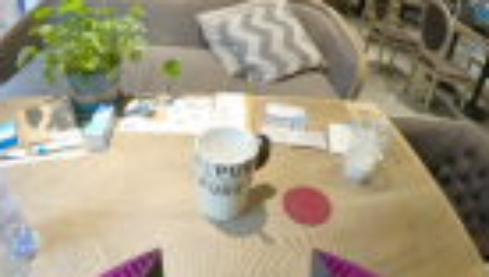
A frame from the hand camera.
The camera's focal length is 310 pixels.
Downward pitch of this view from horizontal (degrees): 37
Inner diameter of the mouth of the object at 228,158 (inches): 3
